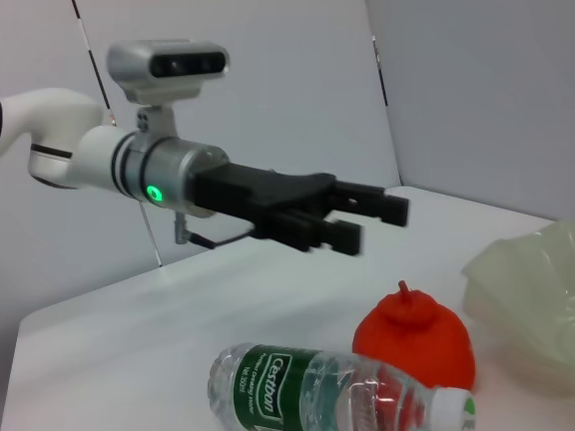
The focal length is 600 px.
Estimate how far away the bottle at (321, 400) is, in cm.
40.4
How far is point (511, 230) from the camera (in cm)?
68.0
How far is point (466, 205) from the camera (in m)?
0.80
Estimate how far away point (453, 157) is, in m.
0.82
